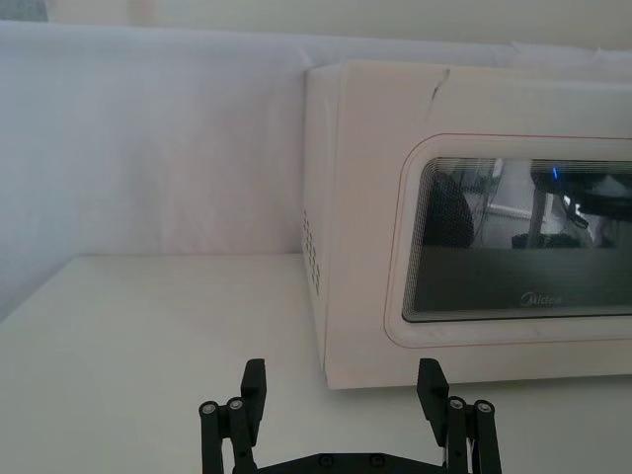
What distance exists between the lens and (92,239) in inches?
21.31

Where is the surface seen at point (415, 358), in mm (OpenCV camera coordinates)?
(74, 95, 304)

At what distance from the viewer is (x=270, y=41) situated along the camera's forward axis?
47.5cm

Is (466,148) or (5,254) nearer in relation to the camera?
(466,148)

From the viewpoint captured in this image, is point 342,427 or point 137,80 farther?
point 137,80

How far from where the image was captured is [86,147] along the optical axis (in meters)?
0.50

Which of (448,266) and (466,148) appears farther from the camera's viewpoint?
(448,266)

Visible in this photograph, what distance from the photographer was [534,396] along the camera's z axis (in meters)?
0.34

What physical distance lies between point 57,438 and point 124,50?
0.41m

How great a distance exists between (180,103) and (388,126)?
13.72 inches

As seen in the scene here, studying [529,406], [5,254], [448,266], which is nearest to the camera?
[448,266]

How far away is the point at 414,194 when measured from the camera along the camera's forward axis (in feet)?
0.83

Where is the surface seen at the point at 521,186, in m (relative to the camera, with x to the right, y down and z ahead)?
(0.140, -0.035, 0.269)

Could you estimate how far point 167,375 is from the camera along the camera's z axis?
1.143ft

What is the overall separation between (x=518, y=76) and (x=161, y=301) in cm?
41.0

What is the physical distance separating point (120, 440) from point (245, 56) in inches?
16.55

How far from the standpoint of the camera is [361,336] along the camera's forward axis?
293 millimetres

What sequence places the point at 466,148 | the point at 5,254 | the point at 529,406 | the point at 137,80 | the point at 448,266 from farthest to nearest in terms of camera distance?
the point at 5,254, the point at 137,80, the point at 529,406, the point at 448,266, the point at 466,148

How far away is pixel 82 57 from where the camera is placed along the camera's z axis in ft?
1.51

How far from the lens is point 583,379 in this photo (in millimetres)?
358

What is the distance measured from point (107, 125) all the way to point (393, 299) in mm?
424

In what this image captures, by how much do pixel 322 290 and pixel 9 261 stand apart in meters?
0.48

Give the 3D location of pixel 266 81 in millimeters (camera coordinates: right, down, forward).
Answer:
(-67, -195, 488)
